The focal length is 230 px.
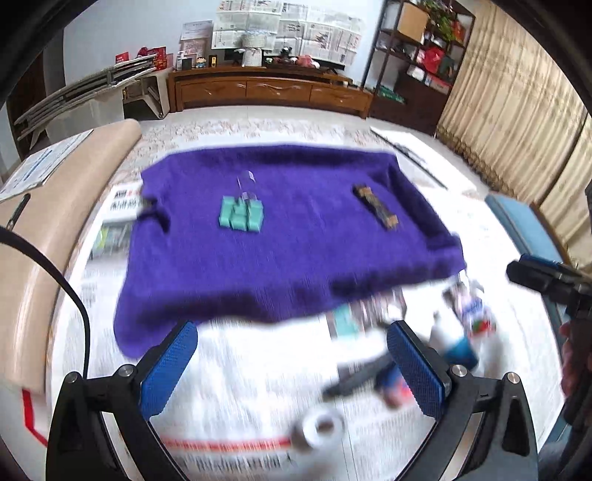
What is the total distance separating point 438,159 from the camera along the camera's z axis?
48.4 cm

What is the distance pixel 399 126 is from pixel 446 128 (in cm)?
67.6

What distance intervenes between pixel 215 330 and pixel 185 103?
2092 millimetres

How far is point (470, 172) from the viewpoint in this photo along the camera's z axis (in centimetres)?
171.3

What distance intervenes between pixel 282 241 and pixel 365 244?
3.53 inches

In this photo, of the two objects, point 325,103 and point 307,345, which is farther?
point 325,103

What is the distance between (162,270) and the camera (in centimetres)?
16.1

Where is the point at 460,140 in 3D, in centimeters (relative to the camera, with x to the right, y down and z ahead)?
(192.0, -134.6, 181.1)

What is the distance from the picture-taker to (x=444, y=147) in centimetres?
200.8

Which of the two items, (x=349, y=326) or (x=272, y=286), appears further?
(x=349, y=326)

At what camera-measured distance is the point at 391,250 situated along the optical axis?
0.238 metres

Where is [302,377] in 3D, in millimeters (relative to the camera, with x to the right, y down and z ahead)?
(7, 89, 153)

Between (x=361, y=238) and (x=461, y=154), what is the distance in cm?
277.0

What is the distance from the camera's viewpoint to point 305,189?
27.8 centimetres

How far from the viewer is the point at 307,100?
1673 mm

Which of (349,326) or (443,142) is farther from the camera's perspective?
(443,142)

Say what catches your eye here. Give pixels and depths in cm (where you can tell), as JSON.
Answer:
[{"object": "teal binder clip", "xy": [241, 217], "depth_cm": 21.9}, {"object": "purple towel", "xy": [288, 251], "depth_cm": 21.5}, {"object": "beige cushion", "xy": [40, 229]}, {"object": "tape roll", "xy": [322, 431], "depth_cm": 10.9}]

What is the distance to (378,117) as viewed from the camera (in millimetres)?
1940
